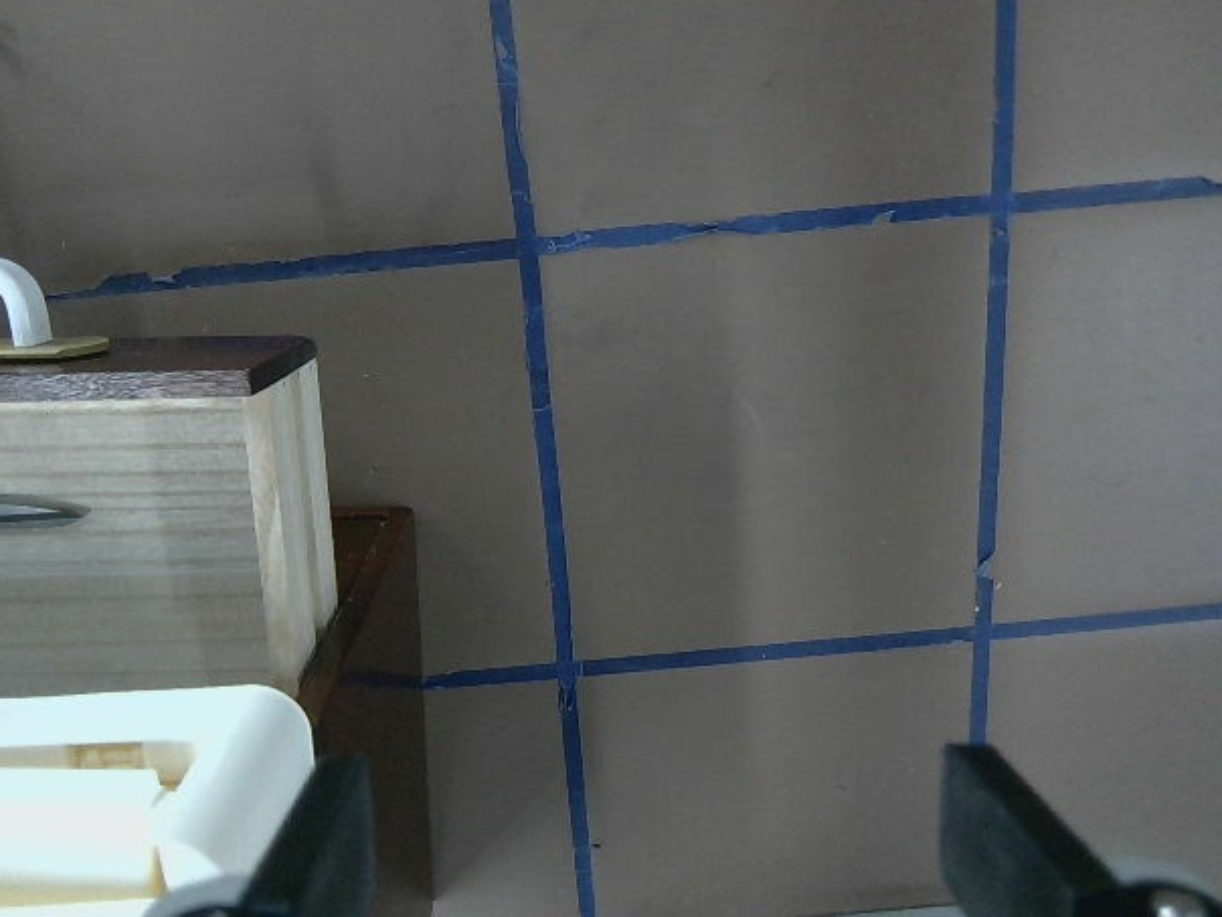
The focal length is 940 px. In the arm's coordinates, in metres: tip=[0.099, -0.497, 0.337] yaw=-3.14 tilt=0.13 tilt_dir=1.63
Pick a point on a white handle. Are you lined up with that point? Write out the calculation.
White handle: pixel (15, 284)
Where the gripper would land: (598, 398)
Offset right in the image ~ -0.201 m
Offset up in the image ~ 0.073 m
Image right, in the arm's axes = (cos(yaw), sin(yaw)) = (cos(-3.14), sin(-3.14)) = (-1.000, -0.002)
Image up, in the arm's axes = (-sin(yaw), cos(yaw)) = (0.002, -1.000)
Move = offset right * image right + offset up * image up = -0.201 * (-1.000, -0.002) + 0.073 * (0.002, -1.000) = (0.201, -0.073) m
New position = tip + move = (0.099, -0.497) + (0.201, -0.073) = (0.300, -0.570) m
Length of the move = sqrt(0.201**2 + (-0.073)**2) = 0.214 m
Lined up (within 0.02 m)? 0.214 >= 0.02, so no
